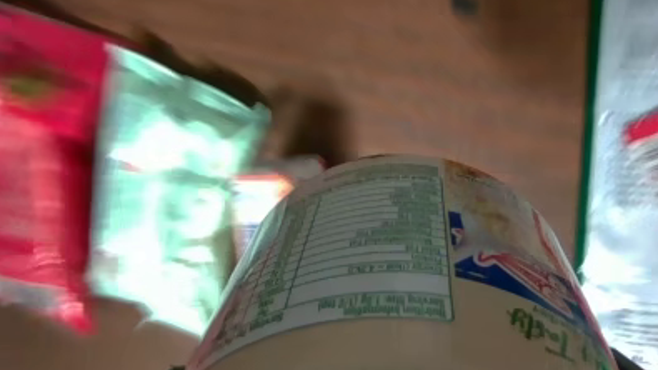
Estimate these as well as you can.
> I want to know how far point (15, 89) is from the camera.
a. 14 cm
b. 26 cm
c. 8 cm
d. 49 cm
b
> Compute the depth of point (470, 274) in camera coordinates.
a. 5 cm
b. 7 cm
b
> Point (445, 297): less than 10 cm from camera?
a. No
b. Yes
b
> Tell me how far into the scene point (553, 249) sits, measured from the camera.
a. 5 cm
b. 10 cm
b
